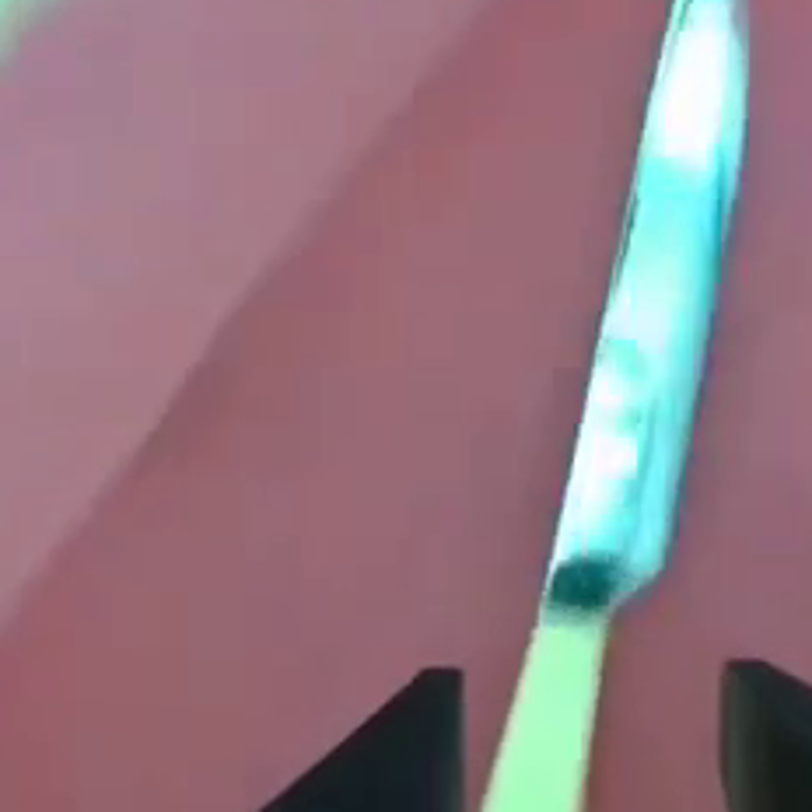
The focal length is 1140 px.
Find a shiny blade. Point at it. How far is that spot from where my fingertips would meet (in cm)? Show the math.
Where the fingertips would meet: at (583, 703), depth ≈ 11.0 cm
Shiny blade: at (621, 495), depth ≈ 16.0 cm
Forward = object depth - fingertip depth = 16.0 - 11.0 = 5.0 cm
Right of the fingertips ≈ 1.0 cm
Down from the fingertips ≈ -2.0 cm
Total distance = sqrt(forward^2 + right^2 + down^2) = sqrt(5.0^2 + 1.0^2 + (-2.0)^2) = 5.5 cm
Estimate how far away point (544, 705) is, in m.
0.162
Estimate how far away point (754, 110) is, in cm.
17.0
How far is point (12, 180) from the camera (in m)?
0.186
